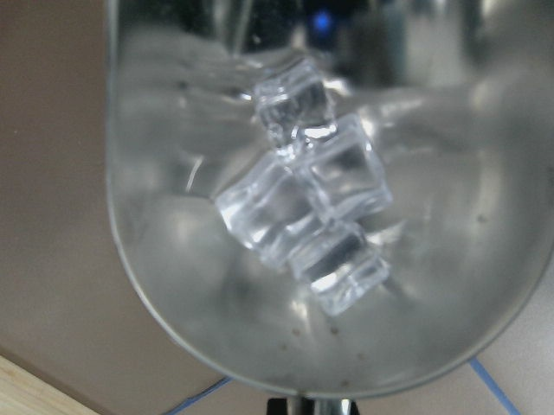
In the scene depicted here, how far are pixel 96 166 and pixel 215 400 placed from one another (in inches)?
10.79

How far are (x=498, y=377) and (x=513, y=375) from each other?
0.059ft

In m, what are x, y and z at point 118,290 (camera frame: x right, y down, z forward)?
(-0.137, 0.072, 0.344)

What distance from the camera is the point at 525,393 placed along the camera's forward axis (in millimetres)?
454

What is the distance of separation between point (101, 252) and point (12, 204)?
0.238ft

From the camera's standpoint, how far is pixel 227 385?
1.345 ft

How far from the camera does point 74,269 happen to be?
0.330 metres

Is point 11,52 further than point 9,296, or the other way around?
point 9,296

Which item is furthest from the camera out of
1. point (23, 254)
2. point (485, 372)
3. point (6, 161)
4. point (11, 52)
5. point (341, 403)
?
point (485, 372)

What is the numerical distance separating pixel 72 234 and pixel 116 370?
0.511 feet

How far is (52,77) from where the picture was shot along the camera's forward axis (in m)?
0.260

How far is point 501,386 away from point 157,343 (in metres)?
0.375

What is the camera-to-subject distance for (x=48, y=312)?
34.9cm

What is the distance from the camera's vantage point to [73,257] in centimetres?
32.5

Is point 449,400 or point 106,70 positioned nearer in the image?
point 106,70

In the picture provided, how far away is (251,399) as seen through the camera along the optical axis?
42.3 cm

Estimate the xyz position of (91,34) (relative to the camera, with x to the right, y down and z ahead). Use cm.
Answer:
(-11.7, -10.8, 25.1)

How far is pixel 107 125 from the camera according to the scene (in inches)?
10.82

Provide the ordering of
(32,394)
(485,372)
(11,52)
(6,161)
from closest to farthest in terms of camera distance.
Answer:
1. (11,52)
2. (6,161)
3. (32,394)
4. (485,372)

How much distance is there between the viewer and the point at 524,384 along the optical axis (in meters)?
0.445

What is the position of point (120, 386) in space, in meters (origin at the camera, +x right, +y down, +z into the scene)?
(-0.157, 0.181, 0.400)

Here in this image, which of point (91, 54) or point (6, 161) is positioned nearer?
point (91, 54)

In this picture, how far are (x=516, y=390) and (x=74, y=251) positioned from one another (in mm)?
483
